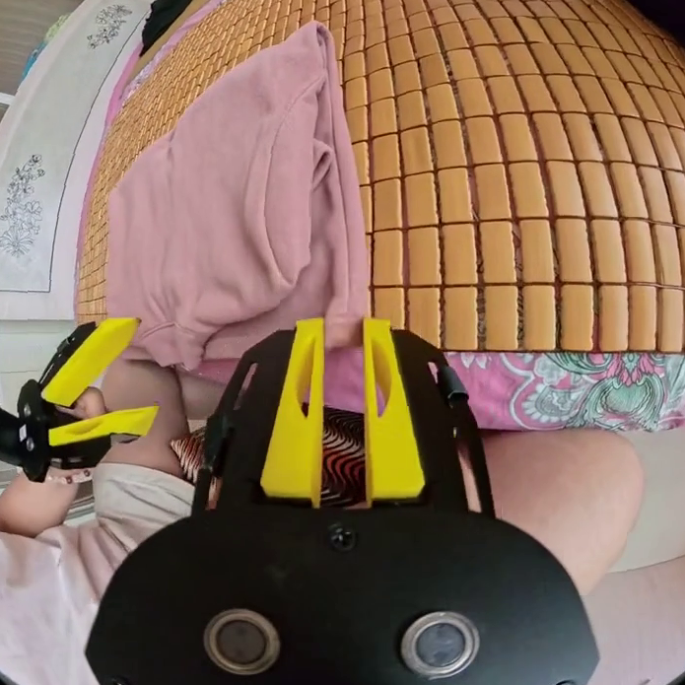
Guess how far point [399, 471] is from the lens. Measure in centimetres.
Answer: around 6.5 centimetres
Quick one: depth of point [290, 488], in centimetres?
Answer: around 6.1 centimetres
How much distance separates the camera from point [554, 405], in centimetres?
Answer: around 16.7 centimetres
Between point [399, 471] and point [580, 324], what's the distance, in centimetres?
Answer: around 16.7 centimetres
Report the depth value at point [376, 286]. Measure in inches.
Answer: around 8.2 inches
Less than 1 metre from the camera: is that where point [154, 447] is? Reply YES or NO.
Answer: YES
